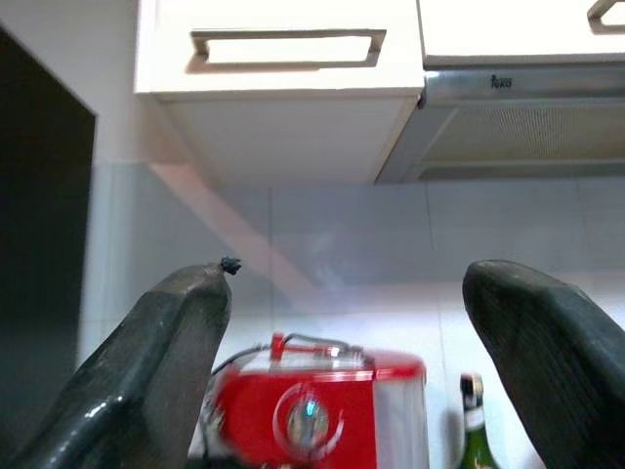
From the lens, the spot at (294, 383) is about 0.44 metres away.
The depth of the red coffee machine @ (317, 410) is 0.43 metres.
Relative to the camera, the spot at (340, 416) sits at a depth of 0.43 metres.
The picture puts the spot at (588, 322) at a depth of 0.06 metres.
Between the spot at (117, 348) and the spot at (395, 406), the one closer to the camera is the spot at (117, 348).
Comparing the spot at (565, 204) with the spot at (353, 416), the object at greater depth is the spot at (565, 204).
